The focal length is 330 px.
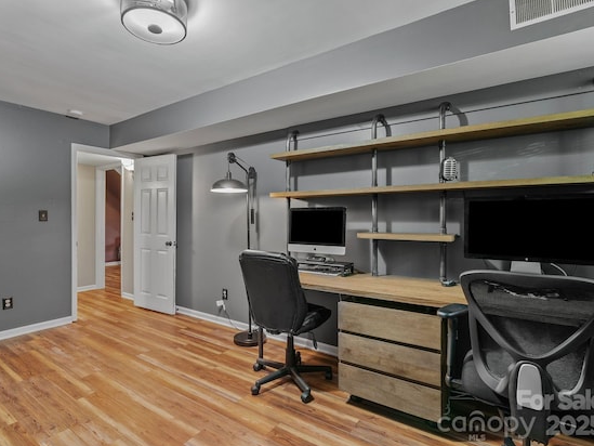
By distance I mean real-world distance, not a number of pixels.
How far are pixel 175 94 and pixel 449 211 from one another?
2.71 m

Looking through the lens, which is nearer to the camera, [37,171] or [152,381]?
[152,381]

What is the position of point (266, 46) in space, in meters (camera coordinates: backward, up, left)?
(-2.34, 1.25, 0.22)

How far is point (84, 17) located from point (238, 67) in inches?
42.3

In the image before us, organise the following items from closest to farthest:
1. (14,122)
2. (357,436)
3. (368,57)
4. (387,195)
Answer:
(357,436)
(368,57)
(387,195)
(14,122)

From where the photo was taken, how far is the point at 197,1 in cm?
186

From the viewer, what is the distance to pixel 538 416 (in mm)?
1324

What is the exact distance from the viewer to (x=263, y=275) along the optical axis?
2.24 meters

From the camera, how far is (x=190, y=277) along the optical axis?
413cm

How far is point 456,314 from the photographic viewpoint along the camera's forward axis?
1.62 m

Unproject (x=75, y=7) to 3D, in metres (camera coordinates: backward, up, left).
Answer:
(-1.87, 1.25, 1.29)

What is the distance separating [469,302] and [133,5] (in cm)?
217

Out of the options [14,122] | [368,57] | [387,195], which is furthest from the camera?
[14,122]

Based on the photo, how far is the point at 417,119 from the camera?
267 centimetres

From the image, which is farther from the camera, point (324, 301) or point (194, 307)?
point (194, 307)

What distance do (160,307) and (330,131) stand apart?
3.06m

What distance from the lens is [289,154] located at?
2.97m

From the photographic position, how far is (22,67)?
257 centimetres

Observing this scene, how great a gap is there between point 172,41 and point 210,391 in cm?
234

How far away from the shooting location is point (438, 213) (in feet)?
8.45

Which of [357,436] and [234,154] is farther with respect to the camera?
[234,154]

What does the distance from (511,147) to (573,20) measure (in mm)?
804

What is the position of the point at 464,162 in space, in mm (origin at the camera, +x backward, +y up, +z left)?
(-2498, 440, -1221)
